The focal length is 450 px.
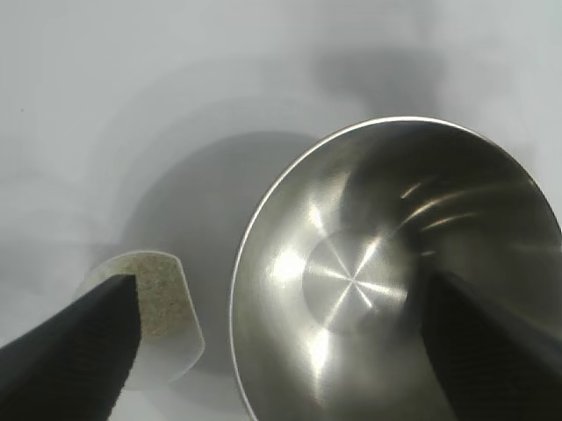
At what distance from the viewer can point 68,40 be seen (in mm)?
297

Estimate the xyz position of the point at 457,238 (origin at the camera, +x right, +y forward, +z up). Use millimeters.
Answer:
(116, 307, -27)

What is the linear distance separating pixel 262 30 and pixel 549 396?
1.006 feet

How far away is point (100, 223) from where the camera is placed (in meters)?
0.300

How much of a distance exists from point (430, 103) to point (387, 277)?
0.141 m

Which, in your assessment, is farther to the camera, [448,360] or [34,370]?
[448,360]

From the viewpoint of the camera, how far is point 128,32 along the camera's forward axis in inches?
12.08

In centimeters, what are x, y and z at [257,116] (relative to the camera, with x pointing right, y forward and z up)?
(-2.1, 32.7, 5.9)

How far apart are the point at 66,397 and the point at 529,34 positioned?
1.385ft

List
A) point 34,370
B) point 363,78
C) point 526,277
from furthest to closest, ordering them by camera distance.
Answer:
point 363,78, point 526,277, point 34,370

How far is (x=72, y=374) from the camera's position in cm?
8.8

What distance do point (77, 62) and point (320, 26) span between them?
0.172 meters

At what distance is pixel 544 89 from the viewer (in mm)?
381

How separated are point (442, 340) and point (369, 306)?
224mm

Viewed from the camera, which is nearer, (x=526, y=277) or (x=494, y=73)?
(x=526, y=277)

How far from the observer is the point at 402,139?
0.270 metres

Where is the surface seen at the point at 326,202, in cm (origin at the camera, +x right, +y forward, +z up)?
(2.8, 32.1, -0.2)

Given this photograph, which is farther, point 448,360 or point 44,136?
point 44,136

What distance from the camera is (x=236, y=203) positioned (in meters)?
0.322

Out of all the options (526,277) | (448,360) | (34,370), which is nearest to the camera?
(34,370)

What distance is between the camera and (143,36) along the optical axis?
0.309m

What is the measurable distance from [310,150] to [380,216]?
12.6cm

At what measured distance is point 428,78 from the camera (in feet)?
1.177
